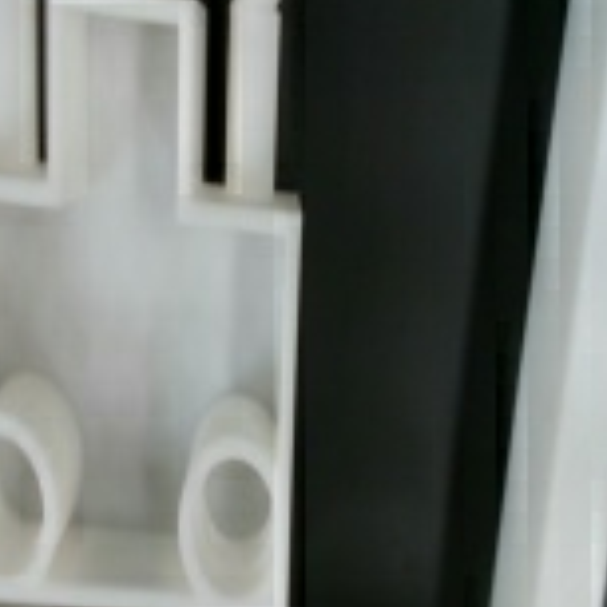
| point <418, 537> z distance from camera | 21.7 centimeters. |
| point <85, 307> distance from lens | 20.1 centimeters. |
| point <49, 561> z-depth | 18.5 centimeters. |
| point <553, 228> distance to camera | 19.7 centimeters. |
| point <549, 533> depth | 18.8 centimeters. |
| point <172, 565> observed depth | 19.5 centimeters. |
